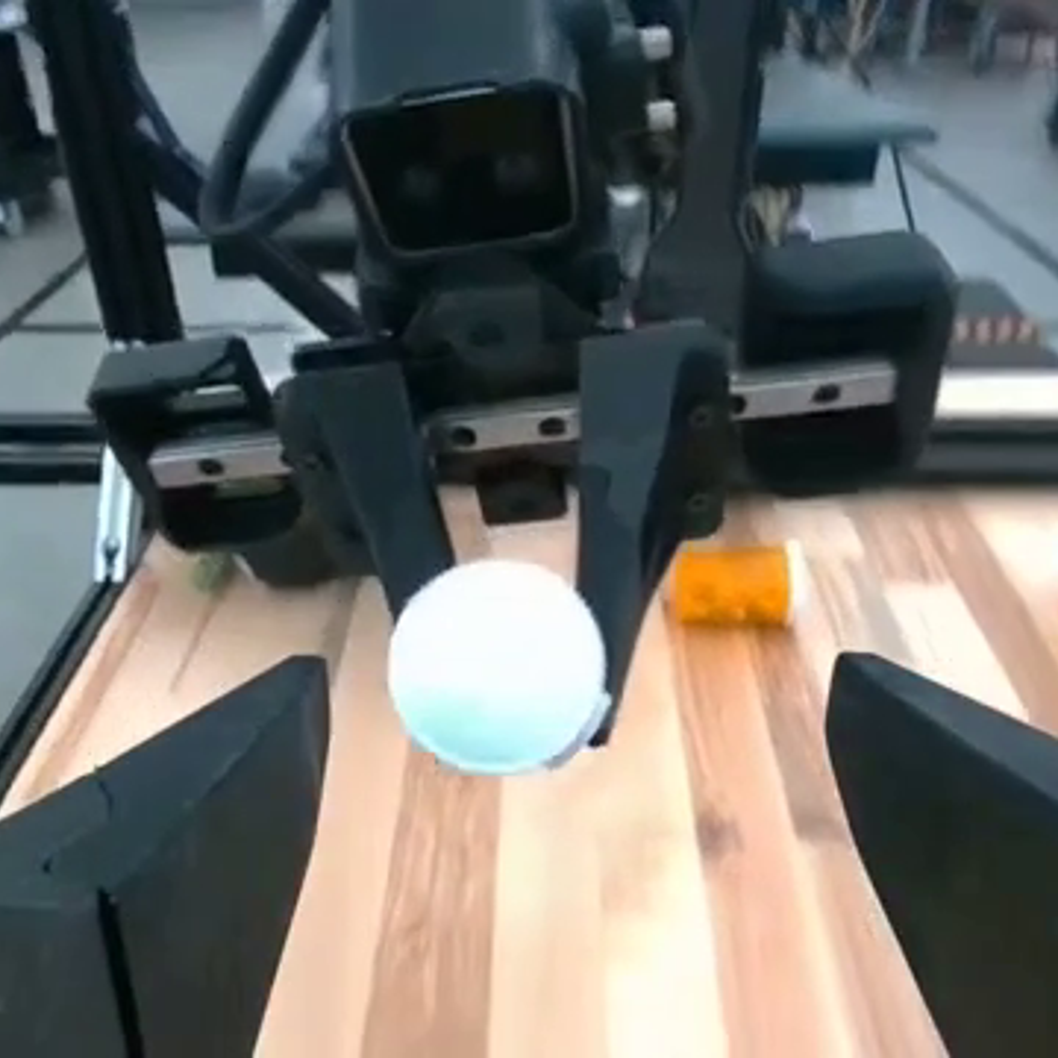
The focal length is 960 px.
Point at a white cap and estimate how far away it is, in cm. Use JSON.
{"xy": [498, 648], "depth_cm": 11.7}
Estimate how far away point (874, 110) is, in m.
0.967
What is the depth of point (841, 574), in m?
0.573
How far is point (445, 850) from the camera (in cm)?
41.7
